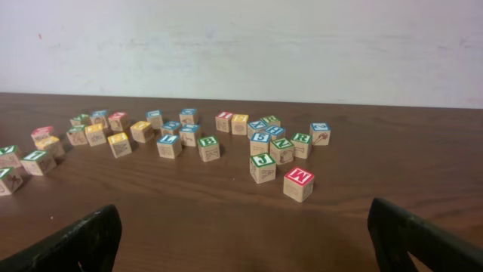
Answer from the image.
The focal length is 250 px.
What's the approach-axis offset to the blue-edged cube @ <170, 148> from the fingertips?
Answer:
~293 millimeters
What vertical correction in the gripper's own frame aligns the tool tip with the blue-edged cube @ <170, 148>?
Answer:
down 121 millimeters
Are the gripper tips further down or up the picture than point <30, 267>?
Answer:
up
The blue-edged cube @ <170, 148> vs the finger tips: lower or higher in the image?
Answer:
higher
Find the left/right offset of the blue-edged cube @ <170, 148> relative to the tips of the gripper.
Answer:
left 118 millimeters
